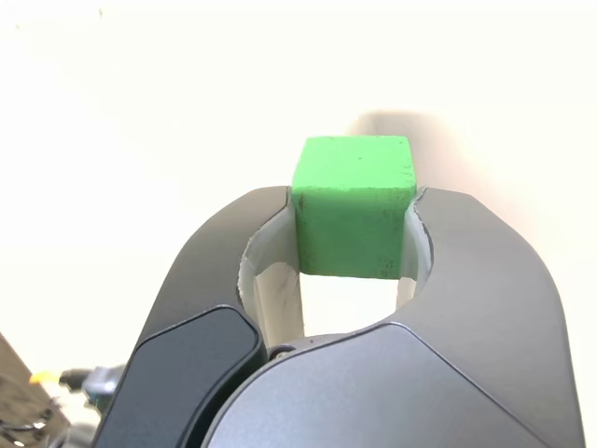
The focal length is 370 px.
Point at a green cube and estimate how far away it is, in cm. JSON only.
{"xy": [353, 182], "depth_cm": 10.6}
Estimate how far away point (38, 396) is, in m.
0.46
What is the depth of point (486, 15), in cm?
17.6
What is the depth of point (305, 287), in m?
0.29
